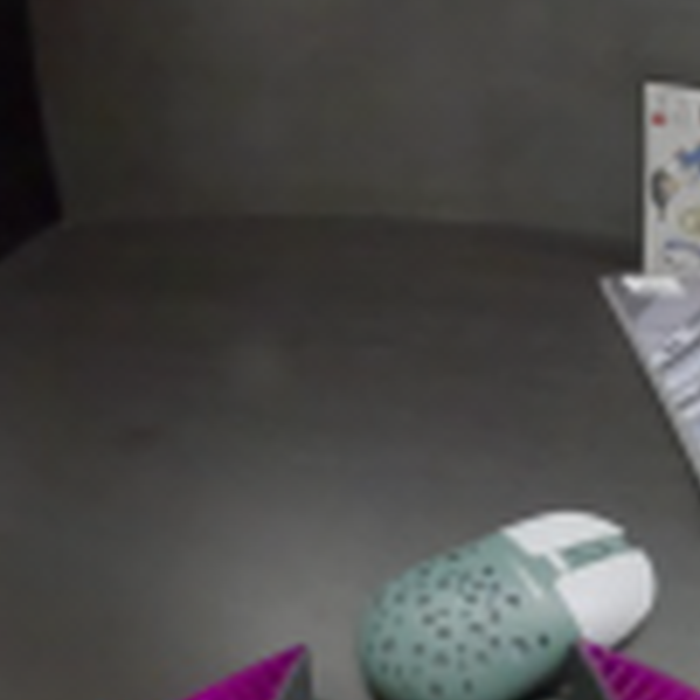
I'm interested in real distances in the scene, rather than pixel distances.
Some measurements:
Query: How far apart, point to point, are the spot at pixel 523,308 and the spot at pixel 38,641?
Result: 0.349 metres
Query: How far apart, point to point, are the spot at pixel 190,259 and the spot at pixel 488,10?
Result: 0.338 metres
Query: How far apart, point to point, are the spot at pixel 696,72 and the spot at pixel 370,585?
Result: 0.450 metres
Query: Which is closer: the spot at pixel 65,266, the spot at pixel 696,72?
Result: the spot at pixel 696,72
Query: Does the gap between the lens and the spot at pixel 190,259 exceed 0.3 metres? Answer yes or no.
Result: yes
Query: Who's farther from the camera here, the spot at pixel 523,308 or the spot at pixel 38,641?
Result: the spot at pixel 523,308
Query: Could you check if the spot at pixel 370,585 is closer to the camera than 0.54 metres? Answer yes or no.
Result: yes
